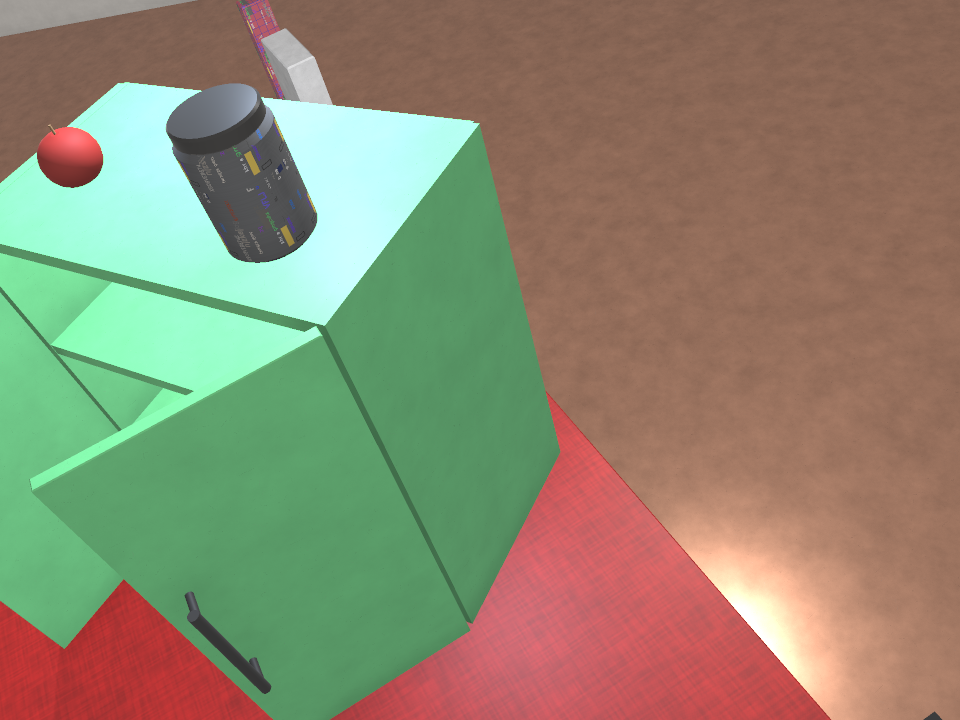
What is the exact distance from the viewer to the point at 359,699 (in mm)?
1036

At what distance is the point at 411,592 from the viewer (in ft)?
3.132

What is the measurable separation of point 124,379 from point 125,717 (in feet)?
1.373

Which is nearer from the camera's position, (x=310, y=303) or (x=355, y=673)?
(x=310, y=303)

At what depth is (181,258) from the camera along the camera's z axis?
78.7 centimetres

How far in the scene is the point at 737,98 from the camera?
8.837 ft

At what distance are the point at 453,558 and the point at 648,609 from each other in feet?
0.804

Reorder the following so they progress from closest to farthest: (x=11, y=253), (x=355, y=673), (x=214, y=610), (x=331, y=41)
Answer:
(x=214, y=610) < (x=11, y=253) < (x=355, y=673) < (x=331, y=41)

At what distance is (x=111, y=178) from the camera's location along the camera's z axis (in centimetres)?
90.5

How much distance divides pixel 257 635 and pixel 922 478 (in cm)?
140.0

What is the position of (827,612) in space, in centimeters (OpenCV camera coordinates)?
(63.3, 46.0, 160.9)

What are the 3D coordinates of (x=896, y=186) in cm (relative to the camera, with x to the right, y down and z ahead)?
(108.3, -45.1, 229.7)

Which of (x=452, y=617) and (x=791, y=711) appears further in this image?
(x=452, y=617)

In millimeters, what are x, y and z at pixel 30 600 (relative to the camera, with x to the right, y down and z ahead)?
(-562, 301, 1105)

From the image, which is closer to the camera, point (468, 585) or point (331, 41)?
point (468, 585)

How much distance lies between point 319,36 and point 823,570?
285.7 cm

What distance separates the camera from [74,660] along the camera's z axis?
115.9 cm

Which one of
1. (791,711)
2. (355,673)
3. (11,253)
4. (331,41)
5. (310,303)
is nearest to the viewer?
(310,303)

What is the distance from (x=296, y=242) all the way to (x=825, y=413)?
146.5cm

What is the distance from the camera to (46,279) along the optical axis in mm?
1002

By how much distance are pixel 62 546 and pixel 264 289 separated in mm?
604

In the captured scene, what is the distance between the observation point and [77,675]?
1.144 meters

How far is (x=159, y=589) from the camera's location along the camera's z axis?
76.2 centimetres
